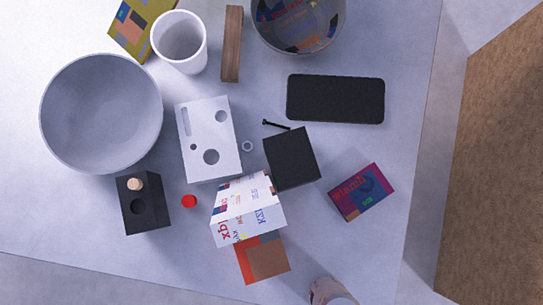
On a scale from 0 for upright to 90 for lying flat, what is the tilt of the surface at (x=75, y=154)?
about 30°
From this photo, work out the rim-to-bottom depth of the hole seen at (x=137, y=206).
about 1.0 cm
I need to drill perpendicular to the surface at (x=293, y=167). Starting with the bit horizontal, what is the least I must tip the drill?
about 90°
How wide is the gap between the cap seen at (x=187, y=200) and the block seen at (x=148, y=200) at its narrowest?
about 2.5 cm
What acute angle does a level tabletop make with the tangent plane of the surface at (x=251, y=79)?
about 0°
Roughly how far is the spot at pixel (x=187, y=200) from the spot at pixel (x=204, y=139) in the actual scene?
about 9.2 cm
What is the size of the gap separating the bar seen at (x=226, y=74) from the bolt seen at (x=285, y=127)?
about 6.9 cm
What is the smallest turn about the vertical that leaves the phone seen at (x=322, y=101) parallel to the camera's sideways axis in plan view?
about 3°
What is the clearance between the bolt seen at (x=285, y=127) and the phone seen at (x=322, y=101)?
about 1.1 cm
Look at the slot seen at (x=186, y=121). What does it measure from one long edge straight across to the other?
about 0.9 cm
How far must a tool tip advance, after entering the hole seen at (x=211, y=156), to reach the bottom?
about 1.8 cm
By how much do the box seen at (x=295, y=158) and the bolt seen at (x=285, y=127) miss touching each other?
about 1.2 cm
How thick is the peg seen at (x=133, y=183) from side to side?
about 1.5 cm
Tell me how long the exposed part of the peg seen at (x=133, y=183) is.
about 1.7 cm
